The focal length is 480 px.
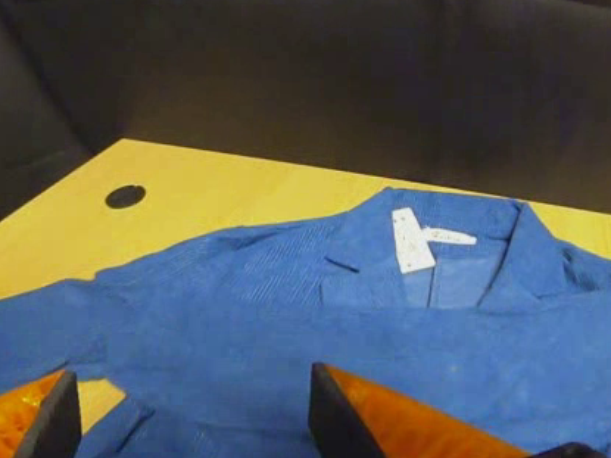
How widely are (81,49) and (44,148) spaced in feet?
0.891

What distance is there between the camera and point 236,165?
0.587 m

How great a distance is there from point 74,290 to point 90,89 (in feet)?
1.284

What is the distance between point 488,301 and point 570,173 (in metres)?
0.192

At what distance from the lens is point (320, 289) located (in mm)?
392

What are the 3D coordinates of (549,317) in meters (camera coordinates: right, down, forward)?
(0.196, 0.079, 0.330)

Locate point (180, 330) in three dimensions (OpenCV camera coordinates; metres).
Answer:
(-0.096, 0.093, 0.357)

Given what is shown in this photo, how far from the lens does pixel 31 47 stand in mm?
588

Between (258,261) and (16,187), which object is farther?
(16,187)

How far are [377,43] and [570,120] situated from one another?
206 mm

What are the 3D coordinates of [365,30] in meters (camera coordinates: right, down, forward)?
(0.067, -0.211, 0.414)

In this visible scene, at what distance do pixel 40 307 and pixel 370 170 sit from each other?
0.388 m

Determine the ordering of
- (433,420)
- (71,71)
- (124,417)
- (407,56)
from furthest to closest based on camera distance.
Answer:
(71,71) > (407,56) > (124,417) > (433,420)

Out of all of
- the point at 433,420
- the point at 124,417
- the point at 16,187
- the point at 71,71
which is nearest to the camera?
the point at 433,420

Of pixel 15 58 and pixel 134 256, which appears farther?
pixel 15 58

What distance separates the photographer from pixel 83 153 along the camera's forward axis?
74.9cm

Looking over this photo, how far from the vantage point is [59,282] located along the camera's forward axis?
40.2 centimetres

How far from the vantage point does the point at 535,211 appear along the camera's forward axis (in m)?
0.458

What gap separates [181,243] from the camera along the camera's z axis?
0.444 metres

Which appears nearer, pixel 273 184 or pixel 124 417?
pixel 124 417

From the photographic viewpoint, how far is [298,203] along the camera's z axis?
50.9 centimetres

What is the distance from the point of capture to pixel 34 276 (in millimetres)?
424

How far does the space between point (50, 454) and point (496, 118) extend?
45.4 cm
